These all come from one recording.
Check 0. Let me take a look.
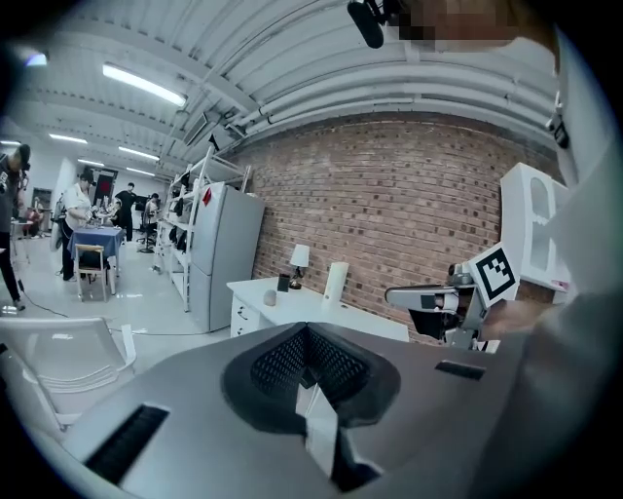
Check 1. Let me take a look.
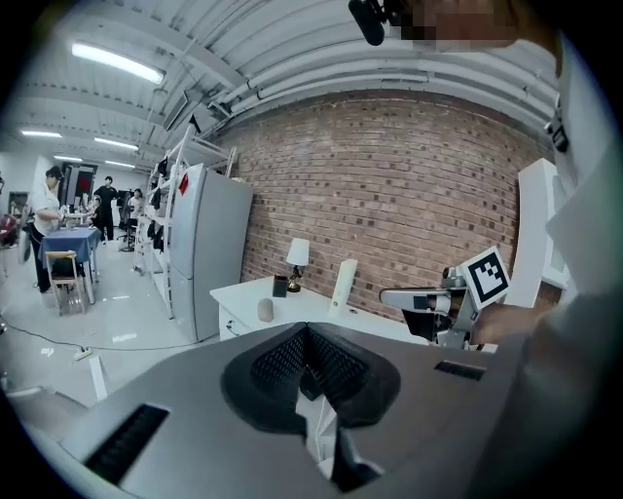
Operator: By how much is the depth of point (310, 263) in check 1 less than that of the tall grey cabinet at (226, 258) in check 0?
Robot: 18.1 cm
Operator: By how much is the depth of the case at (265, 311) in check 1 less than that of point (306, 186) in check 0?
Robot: 77.5 cm
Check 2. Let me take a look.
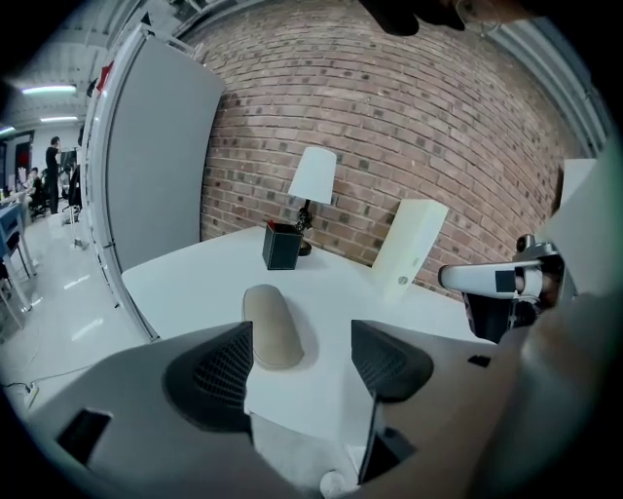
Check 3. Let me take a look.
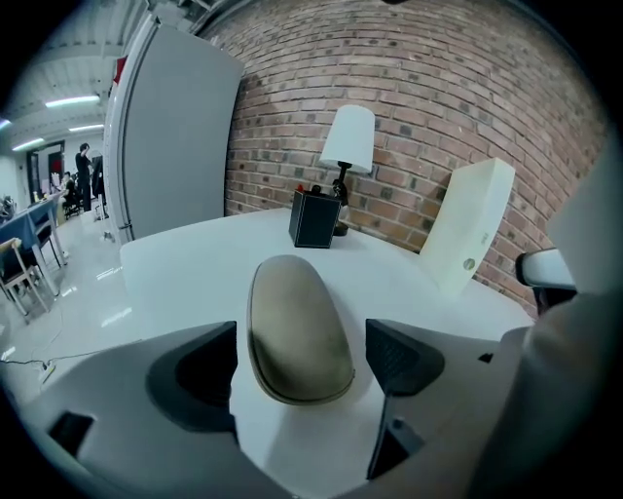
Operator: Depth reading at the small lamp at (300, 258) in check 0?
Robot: approximately 122.1 cm
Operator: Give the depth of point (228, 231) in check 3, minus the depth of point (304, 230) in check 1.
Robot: -83.3 cm
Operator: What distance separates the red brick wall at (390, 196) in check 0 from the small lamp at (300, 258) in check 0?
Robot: approximately 88.5 cm
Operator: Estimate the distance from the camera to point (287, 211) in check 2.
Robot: approximately 68.2 cm
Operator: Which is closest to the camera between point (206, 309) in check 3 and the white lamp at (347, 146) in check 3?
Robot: point (206, 309) in check 3
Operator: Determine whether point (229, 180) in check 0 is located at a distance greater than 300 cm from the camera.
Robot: nope
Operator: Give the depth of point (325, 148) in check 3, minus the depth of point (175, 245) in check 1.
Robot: -64.9 cm
